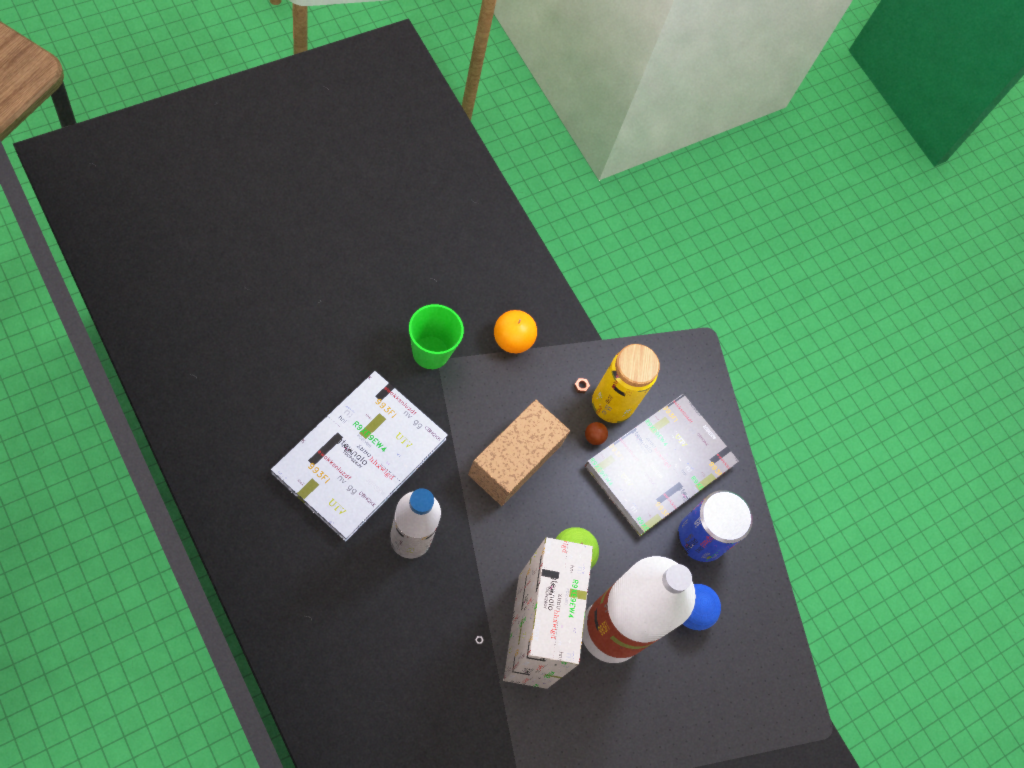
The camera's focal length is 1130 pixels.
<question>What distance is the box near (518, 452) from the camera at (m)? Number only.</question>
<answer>1.56</answer>
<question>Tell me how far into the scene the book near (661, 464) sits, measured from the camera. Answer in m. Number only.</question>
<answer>1.63</answer>
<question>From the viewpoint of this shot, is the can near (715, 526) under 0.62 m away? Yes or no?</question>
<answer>No.</answer>
